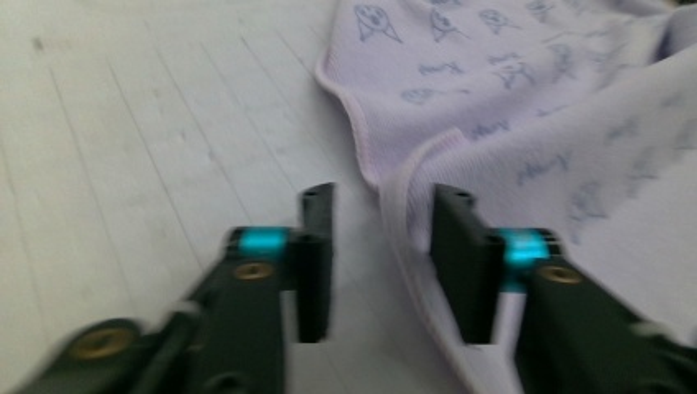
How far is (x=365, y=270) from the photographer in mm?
120

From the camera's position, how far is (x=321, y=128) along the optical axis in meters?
0.15

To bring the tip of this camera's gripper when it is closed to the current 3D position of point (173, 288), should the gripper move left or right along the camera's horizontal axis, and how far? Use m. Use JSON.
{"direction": "left", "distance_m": 0.061}

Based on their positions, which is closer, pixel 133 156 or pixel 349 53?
pixel 133 156

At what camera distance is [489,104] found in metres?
0.17

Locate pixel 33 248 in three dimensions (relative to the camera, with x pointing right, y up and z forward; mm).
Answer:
(-90, -15, 102)

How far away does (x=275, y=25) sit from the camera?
188 millimetres

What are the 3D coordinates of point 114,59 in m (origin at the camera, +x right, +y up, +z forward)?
(-0.099, 0.058, 0.149)

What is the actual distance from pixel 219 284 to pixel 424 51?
0.17m

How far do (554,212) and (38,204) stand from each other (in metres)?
0.18

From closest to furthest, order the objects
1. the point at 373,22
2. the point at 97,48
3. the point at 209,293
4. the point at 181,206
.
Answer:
the point at 209,293 < the point at 181,206 < the point at 97,48 < the point at 373,22

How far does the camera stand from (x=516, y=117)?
6.95 inches

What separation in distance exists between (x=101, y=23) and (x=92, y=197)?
96mm

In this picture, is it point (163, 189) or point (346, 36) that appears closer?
point (163, 189)

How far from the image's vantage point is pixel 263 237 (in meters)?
0.08

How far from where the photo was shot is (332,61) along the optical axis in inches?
6.69

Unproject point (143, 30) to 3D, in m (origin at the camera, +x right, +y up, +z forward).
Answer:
(-0.095, 0.077, 0.163)

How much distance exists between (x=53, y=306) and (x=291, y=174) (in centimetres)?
8.0

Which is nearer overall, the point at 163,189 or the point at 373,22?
the point at 163,189

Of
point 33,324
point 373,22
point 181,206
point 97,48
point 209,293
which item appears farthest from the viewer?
point 373,22

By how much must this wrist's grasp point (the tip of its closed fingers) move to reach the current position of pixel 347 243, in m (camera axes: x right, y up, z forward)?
(-0.010, -0.009, 0.012)

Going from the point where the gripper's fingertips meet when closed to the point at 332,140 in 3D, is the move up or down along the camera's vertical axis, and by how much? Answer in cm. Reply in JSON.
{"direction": "up", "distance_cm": 3.2}

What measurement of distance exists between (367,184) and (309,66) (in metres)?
0.08

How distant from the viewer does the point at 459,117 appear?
16.3cm

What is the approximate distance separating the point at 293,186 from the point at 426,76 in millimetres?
93

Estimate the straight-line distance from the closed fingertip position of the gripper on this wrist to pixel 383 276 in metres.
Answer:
0.02

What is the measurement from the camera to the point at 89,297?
98 mm
